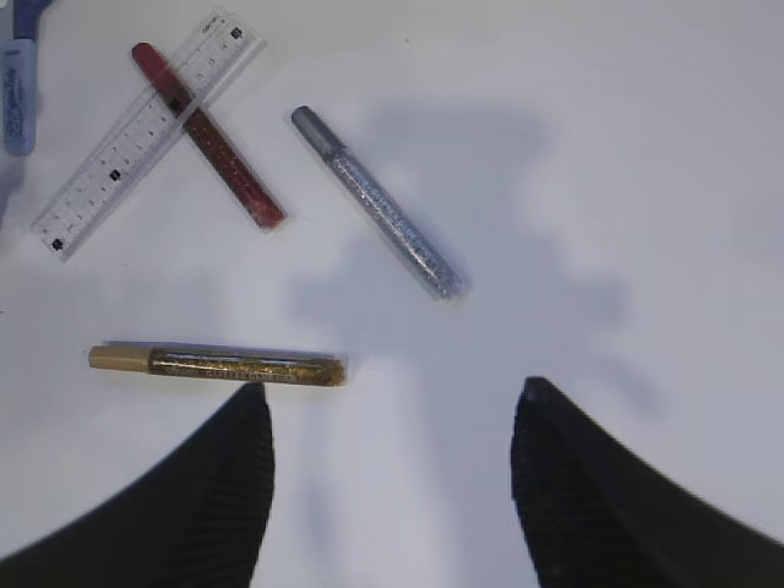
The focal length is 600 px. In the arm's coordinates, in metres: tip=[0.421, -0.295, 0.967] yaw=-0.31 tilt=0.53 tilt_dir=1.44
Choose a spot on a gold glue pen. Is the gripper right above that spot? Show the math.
Gold glue pen: pixel (222, 363)
Going straight down, the gripper lands at: (420, 356)
Offset right in the picture: about -0.098 m
Offset up in the picture: about -0.002 m
Picture right, in the arm's axes = (cos(yaw), sin(yaw)) = (cos(-0.31), sin(-0.31)) = (0.952, -0.305)
Picture up, in the arm's axes = (-sin(yaw), cos(yaw)) = (0.305, 0.952)
Move = offset right * picture right + offset up * picture up = -0.098 * (0.952, -0.305) + (-0.002) * (0.305, 0.952) = (-0.094, 0.028) m
Goal = tip + move = (0.421, -0.295) + (-0.094, 0.028) = (0.327, -0.267) m
Length of the move = sqrt((-0.094)^2 + 0.028^2) = 0.098 m
Lined up (within 0.02 m)? 0.098 >= 0.02, so no
